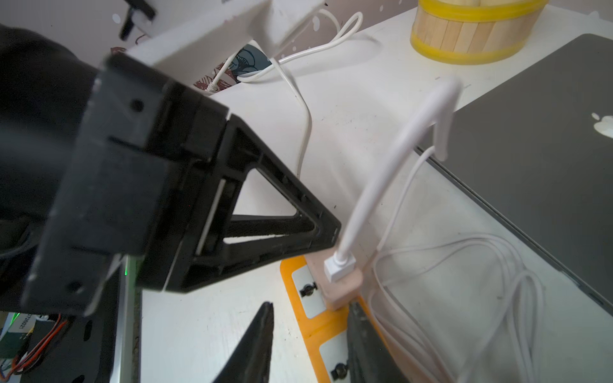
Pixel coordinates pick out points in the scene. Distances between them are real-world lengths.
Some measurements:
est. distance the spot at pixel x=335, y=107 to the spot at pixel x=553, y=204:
24.4 centimetres
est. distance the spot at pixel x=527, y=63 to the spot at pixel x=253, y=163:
41.4 centimetres
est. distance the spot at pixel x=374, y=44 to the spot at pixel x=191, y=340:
46.5 centimetres
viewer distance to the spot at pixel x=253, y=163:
8.7 centimetres
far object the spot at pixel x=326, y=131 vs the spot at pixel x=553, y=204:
the spot at pixel x=326, y=131
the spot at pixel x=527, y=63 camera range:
29.3 centimetres
